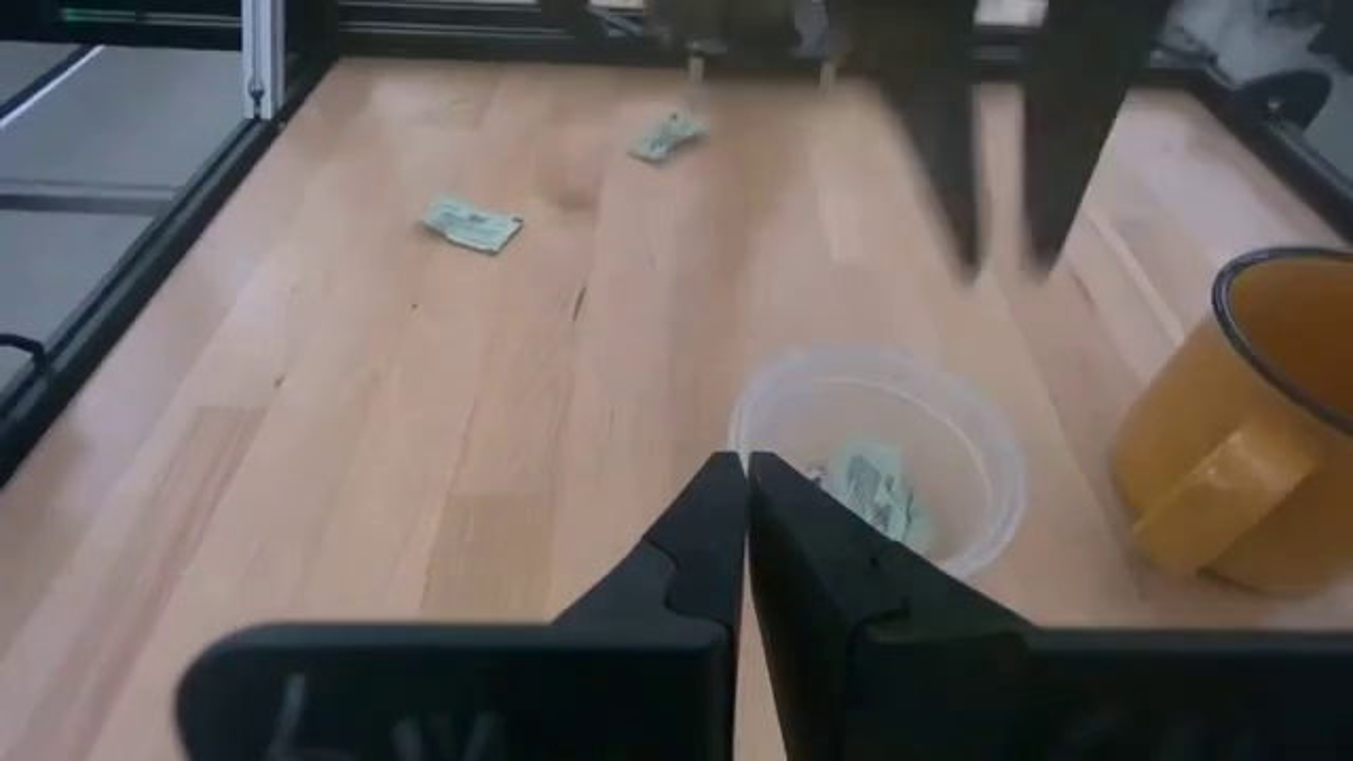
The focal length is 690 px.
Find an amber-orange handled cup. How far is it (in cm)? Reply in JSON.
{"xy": [1233, 447], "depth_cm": 22.4}
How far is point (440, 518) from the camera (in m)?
0.28
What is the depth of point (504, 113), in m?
0.50
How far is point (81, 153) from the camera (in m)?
1.93
